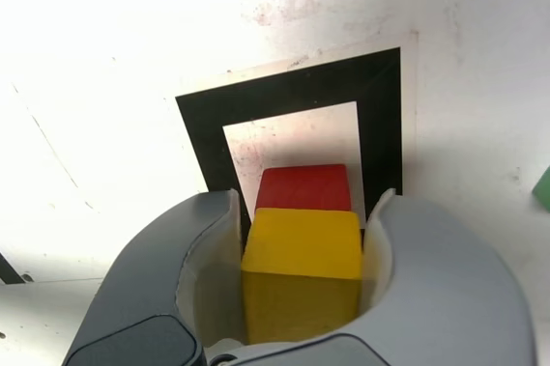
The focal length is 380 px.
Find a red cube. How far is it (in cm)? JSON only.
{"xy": [297, 187], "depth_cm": 17.0}
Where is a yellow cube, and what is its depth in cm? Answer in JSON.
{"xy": [302, 258], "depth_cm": 12.6}
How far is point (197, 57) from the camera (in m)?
0.162
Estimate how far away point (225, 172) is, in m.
0.195
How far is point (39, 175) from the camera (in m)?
0.218
